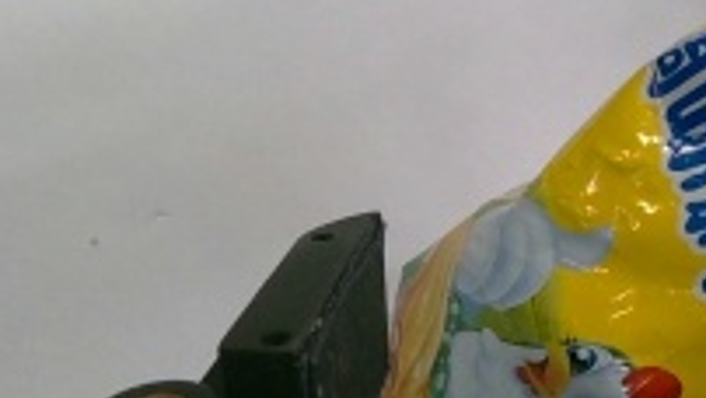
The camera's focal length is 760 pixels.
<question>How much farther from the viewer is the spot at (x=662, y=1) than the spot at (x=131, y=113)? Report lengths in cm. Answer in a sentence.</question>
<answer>The spot at (x=662, y=1) is farther from the camera than the spot at (x=131, y=113) by 10.4 centimeters.</answer>
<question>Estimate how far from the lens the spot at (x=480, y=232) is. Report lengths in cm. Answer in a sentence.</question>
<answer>The spot at (x=480, y=232) sits 16.1 centimeters from the camera.</answer>
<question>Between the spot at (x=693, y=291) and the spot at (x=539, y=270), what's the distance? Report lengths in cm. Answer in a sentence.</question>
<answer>Measured in 3D, the distance from the spot at (x=693, y=291) to the spot at (x=539, y=270) is 3.0 centimeters.</answer>
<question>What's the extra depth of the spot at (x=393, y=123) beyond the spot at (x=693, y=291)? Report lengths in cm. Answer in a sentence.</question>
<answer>Seen from the camera, the spot at (x=393, y=123) lies further off than the spot at (x=693, y=291) by about 13.9 centimeters.</answer>
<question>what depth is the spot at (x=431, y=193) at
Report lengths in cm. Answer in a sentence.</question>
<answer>The spot at (x=431, y=193) appears at a camera distance of 25.1 centimeters.</answer>
